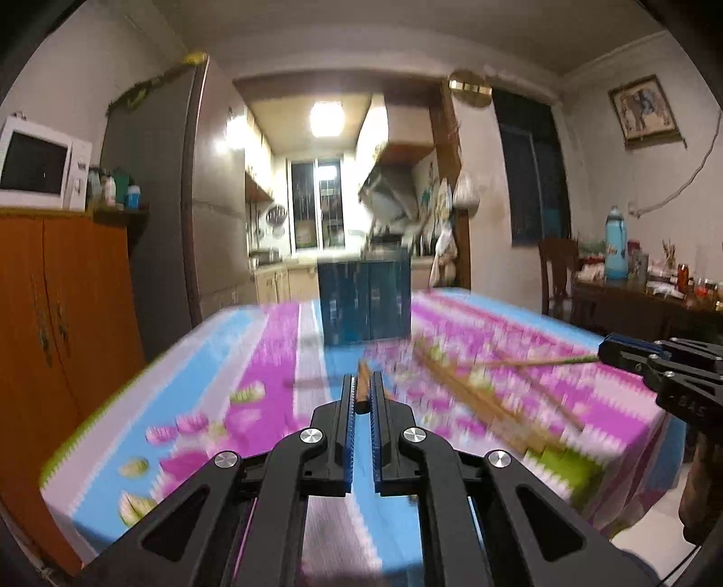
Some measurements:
[INFO] the spot at pixel <368, 131> camera depth (m): 2.34
[INFO] the spot at pixel <323, 479> camera range (m): 0.07
[INFO] nearer item, the spot at pixel <337, 172> vs the spot at pixel <182, 468>: spot at pixel <182, 468>
